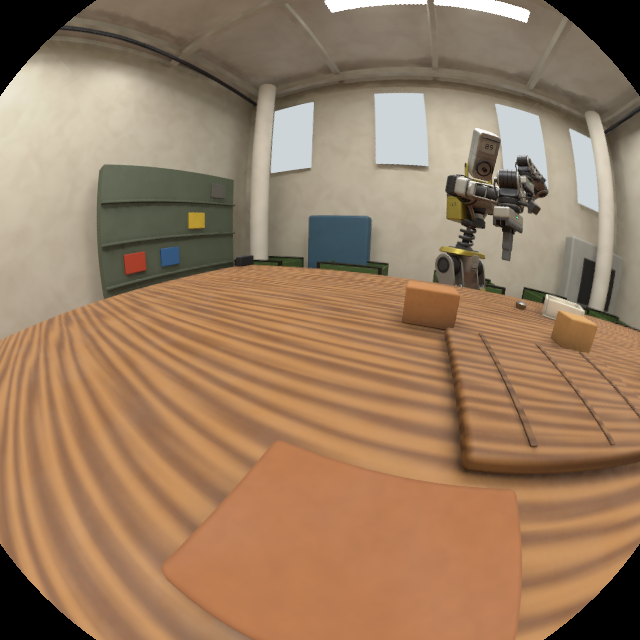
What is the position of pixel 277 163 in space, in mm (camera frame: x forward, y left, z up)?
(3354, 724, 2665)

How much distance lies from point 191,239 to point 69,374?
3138 mm

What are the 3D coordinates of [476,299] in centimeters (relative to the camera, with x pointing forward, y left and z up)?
(47.8, -37.6, 4.9)

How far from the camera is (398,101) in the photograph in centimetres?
228.6

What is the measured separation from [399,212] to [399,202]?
150mm

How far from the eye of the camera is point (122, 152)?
157.9 cm

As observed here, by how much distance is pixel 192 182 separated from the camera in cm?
242.0

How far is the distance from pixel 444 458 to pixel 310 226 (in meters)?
3.445

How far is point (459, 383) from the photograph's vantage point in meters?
0.150

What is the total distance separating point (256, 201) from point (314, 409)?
3.498 metres

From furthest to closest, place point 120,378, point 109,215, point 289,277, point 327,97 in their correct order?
point 327,97 → point 109,215 → point 289,277 → point 120,378

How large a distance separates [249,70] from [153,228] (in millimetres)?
3020

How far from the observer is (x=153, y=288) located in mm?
505

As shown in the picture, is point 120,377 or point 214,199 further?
point 214,199

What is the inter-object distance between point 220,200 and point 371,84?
10.207ft

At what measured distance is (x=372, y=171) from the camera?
9.610 ft

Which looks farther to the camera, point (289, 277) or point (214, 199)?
point (214, 199)

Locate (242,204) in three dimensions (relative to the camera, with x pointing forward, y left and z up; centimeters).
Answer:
(384.9, 143.9, 214.4)

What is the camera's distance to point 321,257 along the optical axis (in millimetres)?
3314

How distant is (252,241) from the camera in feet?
10.641

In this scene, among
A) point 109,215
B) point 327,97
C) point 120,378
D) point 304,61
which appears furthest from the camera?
point 327,97

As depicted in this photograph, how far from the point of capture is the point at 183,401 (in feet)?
0.466
